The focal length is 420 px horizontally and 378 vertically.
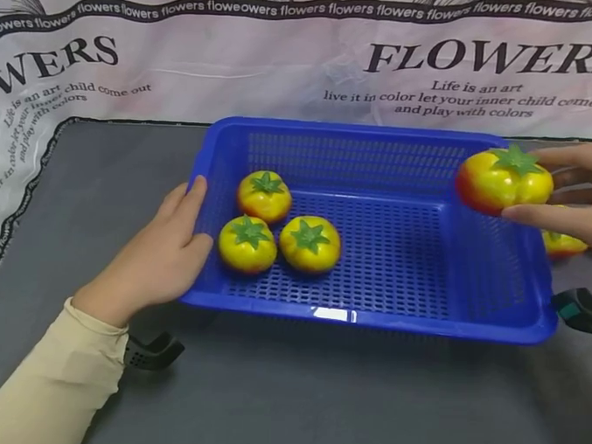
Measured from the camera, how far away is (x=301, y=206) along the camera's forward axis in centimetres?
57.3

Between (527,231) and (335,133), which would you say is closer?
(527,231)

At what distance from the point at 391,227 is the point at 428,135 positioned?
136 millimetres

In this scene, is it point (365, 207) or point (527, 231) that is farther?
point (365, 207)

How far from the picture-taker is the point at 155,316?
18.46 inches

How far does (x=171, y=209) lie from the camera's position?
40.9 centimetres

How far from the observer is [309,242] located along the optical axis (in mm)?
469

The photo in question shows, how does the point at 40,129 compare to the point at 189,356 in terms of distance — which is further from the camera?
the point at 40,129

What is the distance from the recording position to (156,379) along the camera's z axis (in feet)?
1.408

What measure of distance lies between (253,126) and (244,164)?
0.052 metres

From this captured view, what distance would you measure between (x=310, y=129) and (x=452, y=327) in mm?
320

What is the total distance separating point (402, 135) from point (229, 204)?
242 millimetres

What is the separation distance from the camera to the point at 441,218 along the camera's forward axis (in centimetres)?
57.7

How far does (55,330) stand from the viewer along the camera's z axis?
0.327 meters

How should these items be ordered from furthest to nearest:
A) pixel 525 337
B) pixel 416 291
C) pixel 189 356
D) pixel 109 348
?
pixel 416 291
pixel 189 356
pixel 525 337
pixel 109 348

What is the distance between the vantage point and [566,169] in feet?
1.413

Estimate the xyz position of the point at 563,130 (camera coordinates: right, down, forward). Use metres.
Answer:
(0.366, -0.139, 0.658)

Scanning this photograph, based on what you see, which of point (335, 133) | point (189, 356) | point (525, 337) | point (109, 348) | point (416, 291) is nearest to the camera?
point (109, 348)

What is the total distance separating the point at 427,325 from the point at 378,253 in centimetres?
16.4

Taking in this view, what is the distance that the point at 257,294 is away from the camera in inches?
19.46

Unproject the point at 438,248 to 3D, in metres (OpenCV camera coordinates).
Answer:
(0.171, 0.037, 0.549)

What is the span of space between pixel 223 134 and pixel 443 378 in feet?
1.260

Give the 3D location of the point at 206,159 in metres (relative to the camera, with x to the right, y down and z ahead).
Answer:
(-0.101, -0.078, 0.472)
